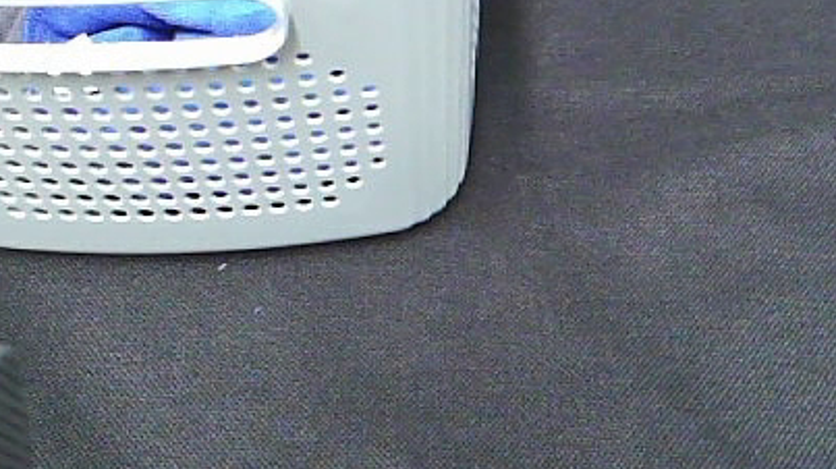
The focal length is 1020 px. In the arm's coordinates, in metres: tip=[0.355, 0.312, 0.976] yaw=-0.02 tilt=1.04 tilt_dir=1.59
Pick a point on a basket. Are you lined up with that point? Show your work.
Basket: at (196, 138)
Going straight down, the gripper lands: below the picture
Gap right in the picture ≈ -0.092 m
Gap up in the picture ≈ 0.178 m
Picture right, in the arm's axes = (cos(yaw), sin(yaw)) = (cos(-0.02), sin(-0.02)) = (1.000, -0.020)
Picture up, in the arm's axes = (-sin(yaw), cos(yaw)) = (0.020, 1.000)
Move = gap right × picture right + gap up × picture up = -0.092 × (1.000, -0.020) + 0.178 × (0.020, 1.000) = (-0.088, 0.180) m
Goal = tip + move = (0.355, 0.312) + (-0.088, 0.180) = (0.267, 0.492) m
Length of the move = √((-0.088)² + 0.180²) = 0.200 m
Lined up (within 0.02 m)? 0.200 ≥ 0.02, so no
